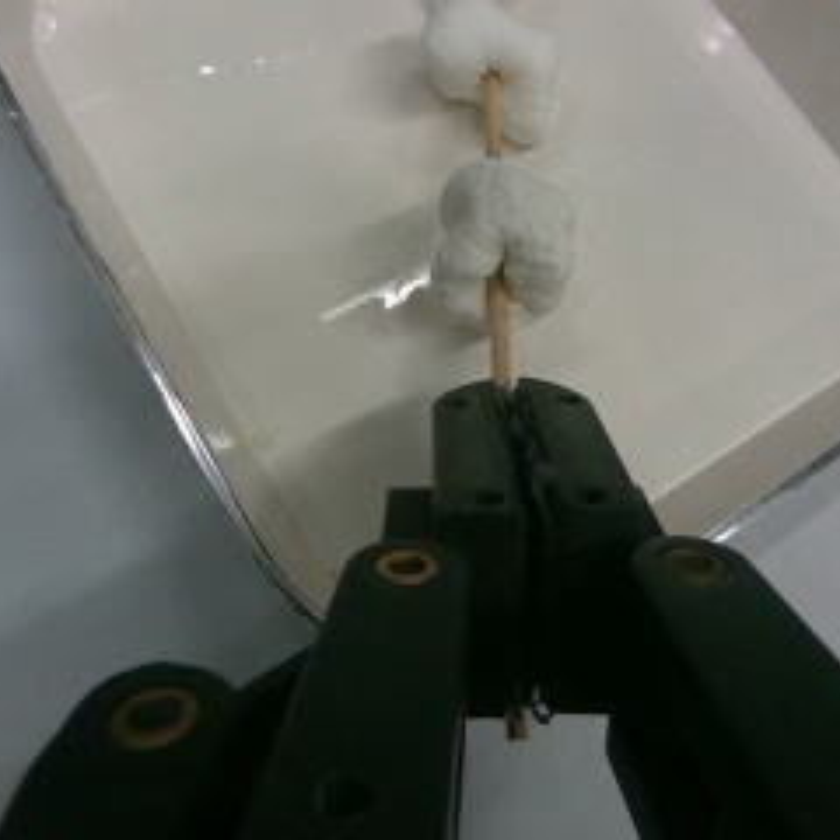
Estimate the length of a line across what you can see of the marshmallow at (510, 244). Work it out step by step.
Real span ≈ 1.6 cm
Opposite edges: (449, 237), (571, 252)
Span in pixels = √((571 − 449)² + (252 − 237)²) = 123 px
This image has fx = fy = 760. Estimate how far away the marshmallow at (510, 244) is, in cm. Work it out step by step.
Distance = focal length × real span / span in pixels = 760 × 1.6 / 123 = 9.9 cm
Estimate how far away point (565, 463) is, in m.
0.082
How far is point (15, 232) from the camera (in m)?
0.120
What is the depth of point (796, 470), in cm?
13.3
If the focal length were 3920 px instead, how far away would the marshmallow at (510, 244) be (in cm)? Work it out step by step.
Distance = focal length × real span / span in pixels = 3920 × 1.6 / 123 = 51.0 cm
